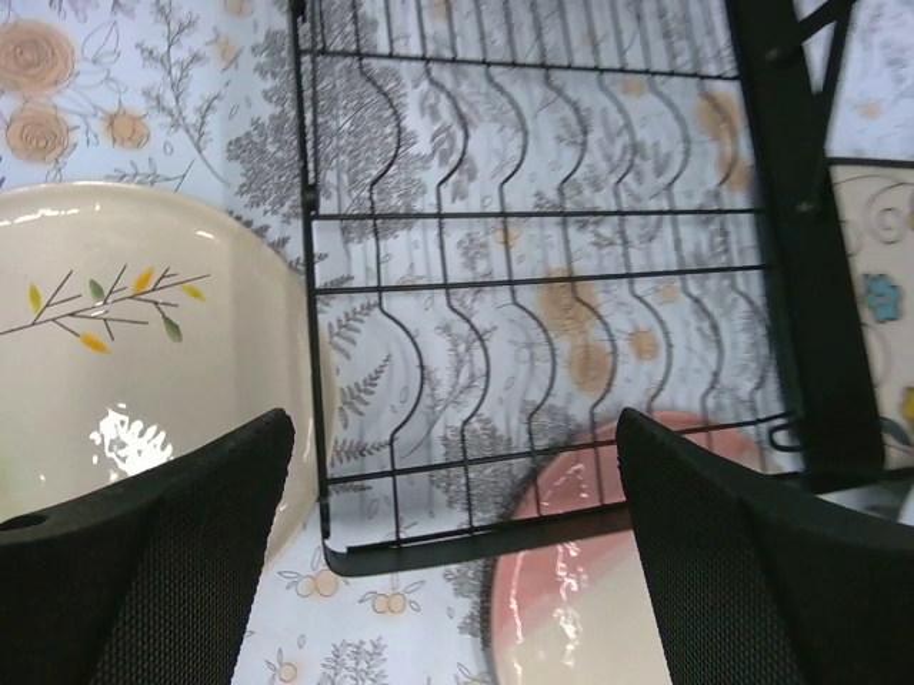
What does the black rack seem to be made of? The black rack seems to be made of metal wire and bars.
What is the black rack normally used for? It is normally used for holding dishes such as plates, often while they dry.
Distance between end-effector fingertips and the pink-cream plate at (607, 612)? Give it in centimetres. Use a full sentence. Measured from the fingertips, the pink-cream plate at (607, 612) is 21.0 cm away.
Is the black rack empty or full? The visible part of the black rack is empty.
